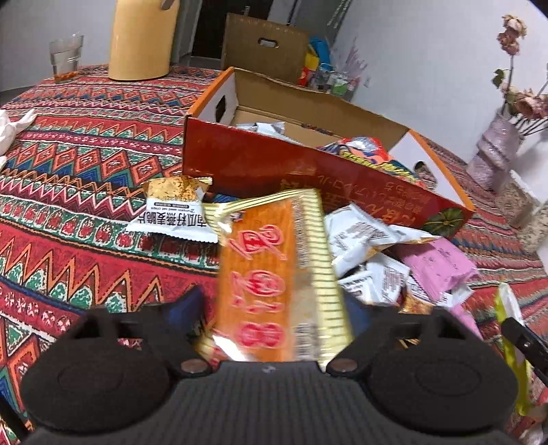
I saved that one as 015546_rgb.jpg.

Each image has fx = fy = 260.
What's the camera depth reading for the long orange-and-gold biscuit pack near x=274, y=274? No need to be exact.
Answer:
Around 6 in.
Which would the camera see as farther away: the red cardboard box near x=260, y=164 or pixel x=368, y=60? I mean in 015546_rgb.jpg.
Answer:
Pixel x=368, y=60.
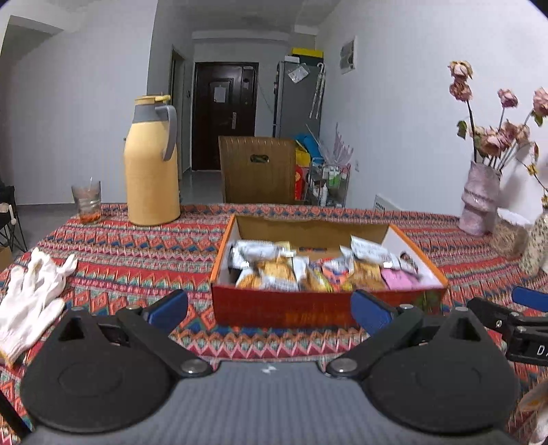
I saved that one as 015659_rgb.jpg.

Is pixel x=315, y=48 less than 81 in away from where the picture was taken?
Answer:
No.
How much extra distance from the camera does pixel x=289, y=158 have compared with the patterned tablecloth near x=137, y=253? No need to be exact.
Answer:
Around 32 in.
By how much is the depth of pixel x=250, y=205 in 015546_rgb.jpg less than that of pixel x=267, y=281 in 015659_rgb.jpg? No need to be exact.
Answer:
4 in.
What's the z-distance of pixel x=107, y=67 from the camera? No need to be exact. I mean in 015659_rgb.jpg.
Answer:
Around 78 in.
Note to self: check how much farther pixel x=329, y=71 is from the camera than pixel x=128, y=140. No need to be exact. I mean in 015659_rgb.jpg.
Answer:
Around 78 in.
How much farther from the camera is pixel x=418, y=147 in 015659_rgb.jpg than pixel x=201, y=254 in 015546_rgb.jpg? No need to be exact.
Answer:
38 in.
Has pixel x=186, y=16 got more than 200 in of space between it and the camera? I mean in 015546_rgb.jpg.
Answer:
No.
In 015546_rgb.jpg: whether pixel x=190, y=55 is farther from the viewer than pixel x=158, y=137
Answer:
Yes.
